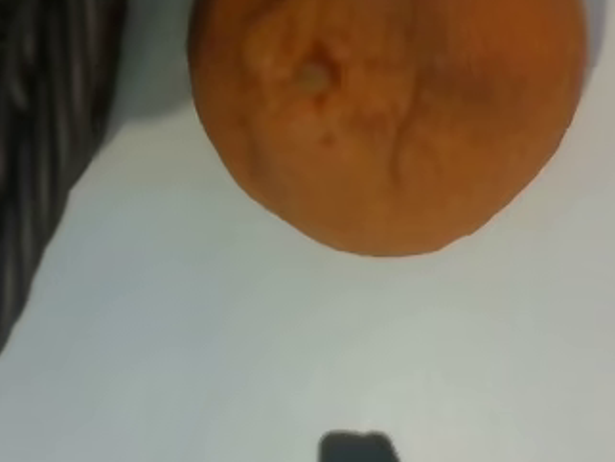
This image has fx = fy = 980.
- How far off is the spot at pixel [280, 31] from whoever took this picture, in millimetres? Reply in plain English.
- The range from the camera to the spot at pixel [280, 31] is 204mm.
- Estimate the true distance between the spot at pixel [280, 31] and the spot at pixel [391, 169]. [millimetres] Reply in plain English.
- In the real scene, the spot at pixel [280, 31] and the spot at pixel [391, 169] are separated by 39mm, point to point.
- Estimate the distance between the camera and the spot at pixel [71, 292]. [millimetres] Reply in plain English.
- In camera coordinates, the spot at pixel [71, 292] has a depth of 302mm.
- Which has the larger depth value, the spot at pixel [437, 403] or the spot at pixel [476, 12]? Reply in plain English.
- Of the spot at pixel [437, 403] and the spot at pixel [476, 12], the one farther from the camera is the spot at pixel [437, 403].
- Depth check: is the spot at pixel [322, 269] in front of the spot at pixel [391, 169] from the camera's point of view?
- nope
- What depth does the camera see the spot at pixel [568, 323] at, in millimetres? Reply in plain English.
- The spot at pixel [568, 323] sits 274mm from the camera.
